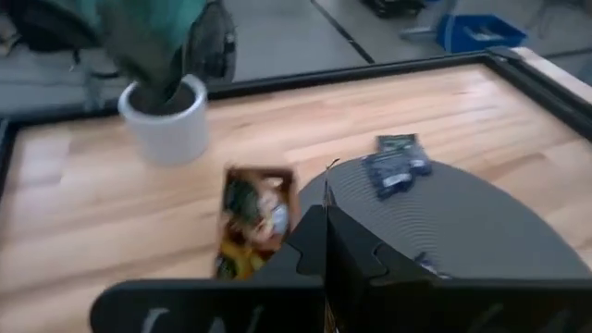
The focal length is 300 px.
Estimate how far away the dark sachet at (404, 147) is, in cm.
43.6
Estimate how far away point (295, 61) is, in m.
2.334
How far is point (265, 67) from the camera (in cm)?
222.3
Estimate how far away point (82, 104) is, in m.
0.415
